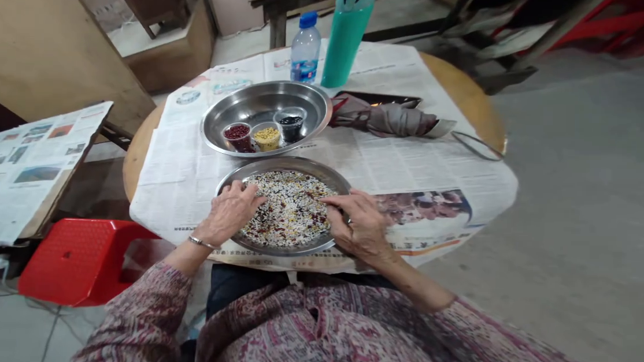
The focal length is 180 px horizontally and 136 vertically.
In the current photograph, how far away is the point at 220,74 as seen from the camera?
583 mm

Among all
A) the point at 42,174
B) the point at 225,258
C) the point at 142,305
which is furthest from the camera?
the point at 42,174

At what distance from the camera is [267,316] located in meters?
0.286

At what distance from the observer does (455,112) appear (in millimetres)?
529

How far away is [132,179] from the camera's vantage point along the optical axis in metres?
0.354

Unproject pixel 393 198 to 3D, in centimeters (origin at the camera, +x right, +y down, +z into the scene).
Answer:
(11.0, 4.3, 41.6)

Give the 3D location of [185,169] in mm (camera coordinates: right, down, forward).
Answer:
(-320, -45, 381)

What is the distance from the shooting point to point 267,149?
1.319 feet

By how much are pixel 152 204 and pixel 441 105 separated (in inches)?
26.82

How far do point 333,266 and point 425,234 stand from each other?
6.24 inches

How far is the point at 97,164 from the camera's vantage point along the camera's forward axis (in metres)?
0.819

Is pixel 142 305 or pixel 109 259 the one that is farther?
pixel 109 259

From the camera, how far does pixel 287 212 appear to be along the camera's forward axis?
0.358 meters

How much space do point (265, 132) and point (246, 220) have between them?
0.248 m

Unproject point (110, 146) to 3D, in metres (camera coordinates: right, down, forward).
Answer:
(-1.586, -0.411, 0.952)

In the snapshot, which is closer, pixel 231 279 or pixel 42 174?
pixel 231 279

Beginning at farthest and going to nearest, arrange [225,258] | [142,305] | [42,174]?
[42,174]
[225,258]
[142,305]

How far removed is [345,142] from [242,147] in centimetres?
21.8

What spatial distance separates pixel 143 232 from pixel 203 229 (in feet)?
1.346

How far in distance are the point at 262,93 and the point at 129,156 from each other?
45.2 cm

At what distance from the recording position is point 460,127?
50.5 centimetres

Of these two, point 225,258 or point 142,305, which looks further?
point 225,258

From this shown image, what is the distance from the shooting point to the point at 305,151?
1.471 ft
